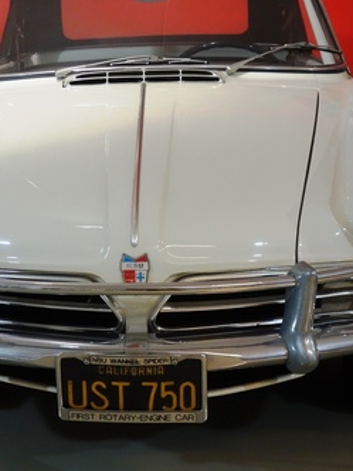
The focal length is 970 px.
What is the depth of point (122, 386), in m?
2.041
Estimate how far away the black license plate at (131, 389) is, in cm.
205.4
